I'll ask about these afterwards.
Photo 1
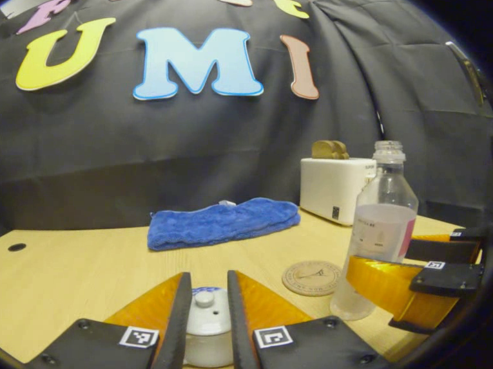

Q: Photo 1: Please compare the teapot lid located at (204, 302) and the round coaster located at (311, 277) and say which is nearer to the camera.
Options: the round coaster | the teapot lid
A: the teapot lid
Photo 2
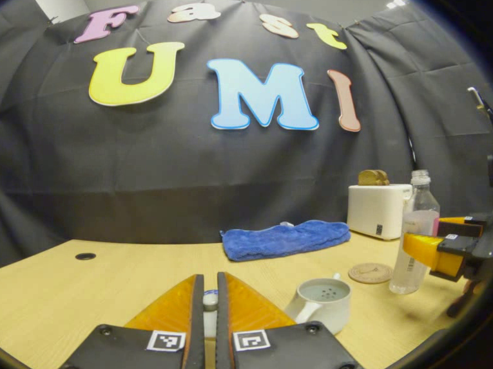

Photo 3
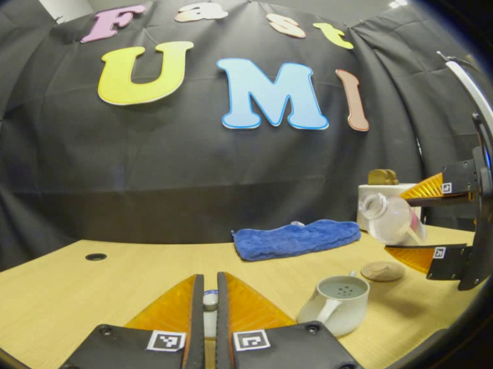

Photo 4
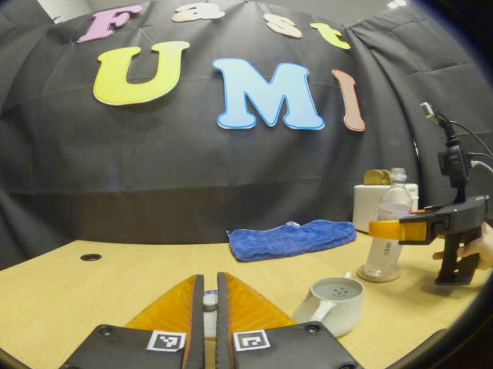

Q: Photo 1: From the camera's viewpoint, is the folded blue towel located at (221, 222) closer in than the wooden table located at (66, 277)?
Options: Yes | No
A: No
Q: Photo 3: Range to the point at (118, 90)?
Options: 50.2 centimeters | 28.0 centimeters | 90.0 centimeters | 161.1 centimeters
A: 50.2 centimeters
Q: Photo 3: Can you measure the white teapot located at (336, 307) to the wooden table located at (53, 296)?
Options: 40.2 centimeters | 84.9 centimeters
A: 40.2 centimeters
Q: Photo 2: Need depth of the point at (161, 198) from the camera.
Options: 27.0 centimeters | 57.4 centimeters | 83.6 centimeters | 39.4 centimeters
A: 57.4 centimeters
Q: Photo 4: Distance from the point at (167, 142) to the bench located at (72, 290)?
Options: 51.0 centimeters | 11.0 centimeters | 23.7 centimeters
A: 51.0 centimeters
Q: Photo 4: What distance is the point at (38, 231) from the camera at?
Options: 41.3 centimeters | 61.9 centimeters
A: 41.3 centimeters
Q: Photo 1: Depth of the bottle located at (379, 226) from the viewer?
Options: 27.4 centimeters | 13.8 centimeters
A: 13.8 centimeters
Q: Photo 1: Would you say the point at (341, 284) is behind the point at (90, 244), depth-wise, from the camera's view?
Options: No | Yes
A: No
